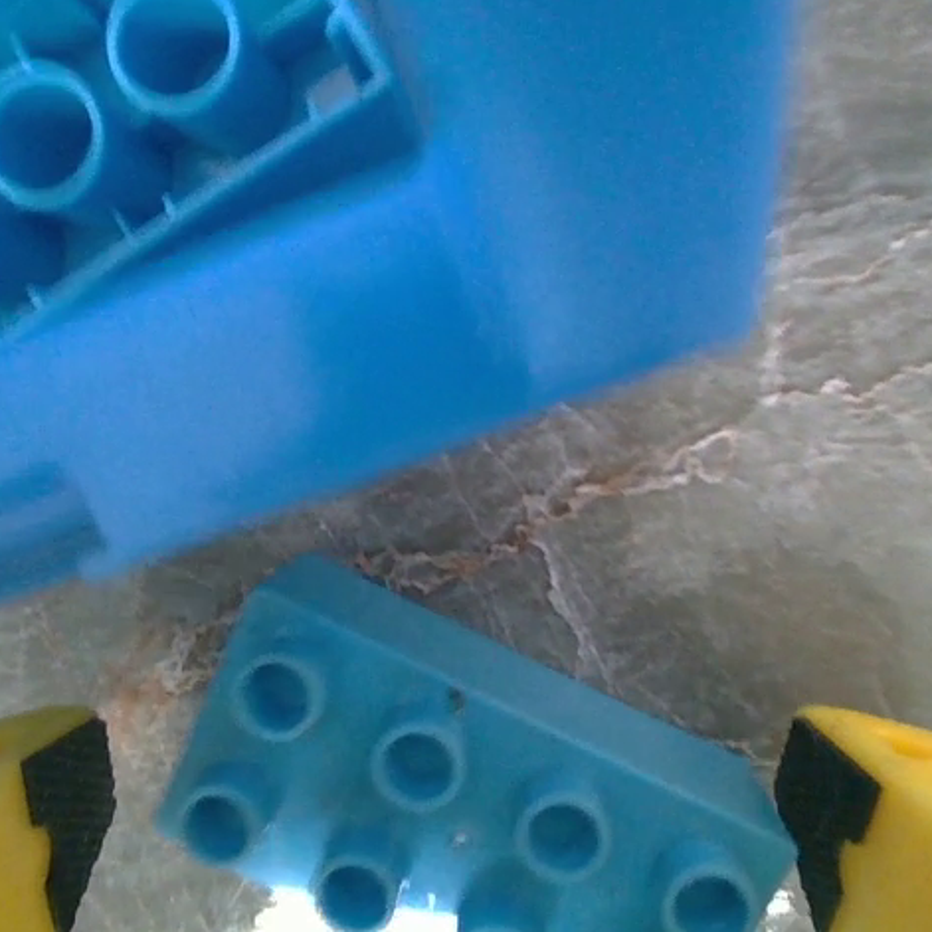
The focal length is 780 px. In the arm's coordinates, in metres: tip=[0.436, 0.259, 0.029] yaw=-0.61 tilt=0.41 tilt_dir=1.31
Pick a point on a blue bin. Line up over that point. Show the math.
Blue bin: pixel (268, 254)
Going straight down, the gripper lands at: (444, 741)
Offset right in the image ≈ -0.003 m
Offset up in the image ≈ 0.049 m
Image right, in the arm's axes = (cos(yaw), sin(yaw)) = (cos(-0.61), sin(-0.61)) = (0.820, -0.573)
Image up, in the arm's axes = (-sin(yaw), cos(yaw)) = (0.573, 0.820)
Move = offset right × image right + offset up × image up = -0.003 × (0.820, -0.573) + 0.049 × (0.573, 0.820) = (0.026, 0.042) m
Target = tip + move = (0.436, 0.259) + (0.026, 0.042) = (0.462, 0.301) m
Distance to move = √(0.026² + 0.042²) = 0.049 m
Lined up to begin with (within 0.02 m)? 0.049 ≥ 0.02, so no
